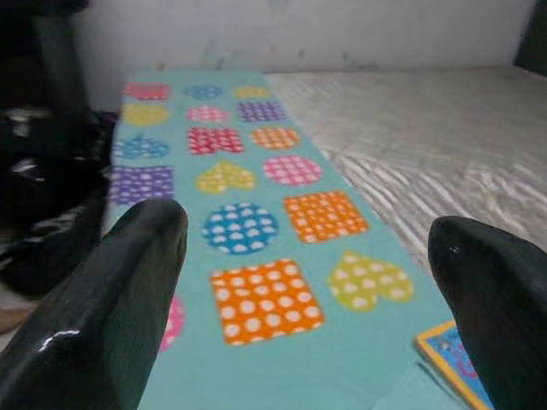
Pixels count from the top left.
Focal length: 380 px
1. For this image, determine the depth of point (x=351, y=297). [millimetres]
492
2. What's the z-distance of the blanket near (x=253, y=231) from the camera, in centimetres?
59
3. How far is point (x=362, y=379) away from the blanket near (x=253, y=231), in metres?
0.27
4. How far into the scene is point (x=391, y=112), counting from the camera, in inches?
40
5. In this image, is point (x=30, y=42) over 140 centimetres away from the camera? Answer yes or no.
no
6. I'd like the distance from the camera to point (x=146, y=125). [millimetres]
848
